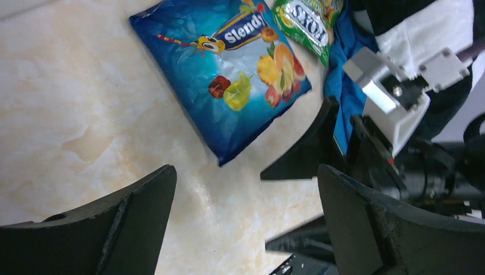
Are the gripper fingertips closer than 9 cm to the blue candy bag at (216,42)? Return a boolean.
False
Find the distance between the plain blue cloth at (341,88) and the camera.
Roughly 44.1 cm from the viewpoint.
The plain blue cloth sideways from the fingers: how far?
Should be 16.9 cm to the right.
